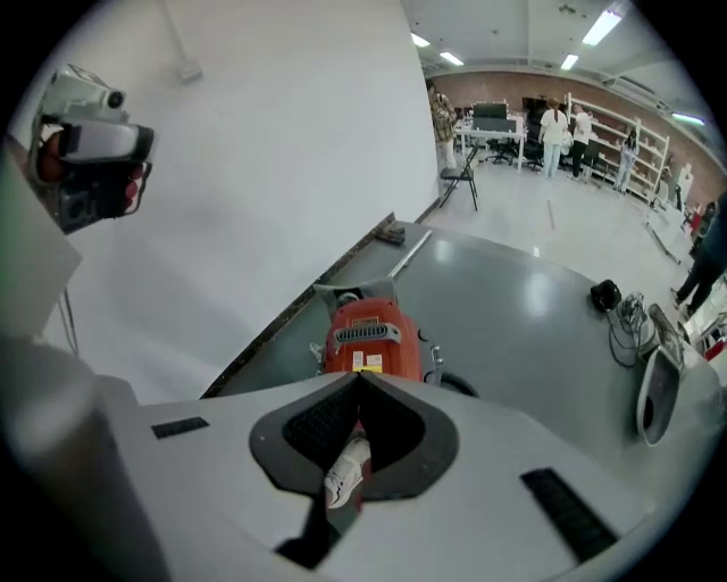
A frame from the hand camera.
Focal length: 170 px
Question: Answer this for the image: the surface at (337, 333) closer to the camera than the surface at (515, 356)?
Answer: yes

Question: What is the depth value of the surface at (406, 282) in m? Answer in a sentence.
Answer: I'd estimate 0.984 meters.

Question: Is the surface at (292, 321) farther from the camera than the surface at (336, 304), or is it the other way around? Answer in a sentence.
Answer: The surface at (292, 321) is the farther one.

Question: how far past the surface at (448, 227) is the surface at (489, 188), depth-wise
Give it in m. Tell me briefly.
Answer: 0.404 meters behind.

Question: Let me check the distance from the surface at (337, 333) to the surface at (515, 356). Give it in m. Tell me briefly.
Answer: Straight line: 0.753 meters.

